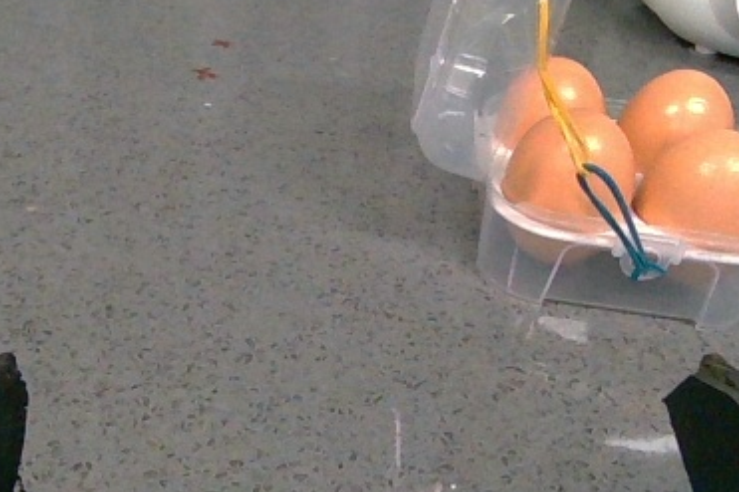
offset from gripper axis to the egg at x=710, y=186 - 12.8 centimeters right, then 4.7 centimeters down
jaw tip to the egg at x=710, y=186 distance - 19.8 centimeters
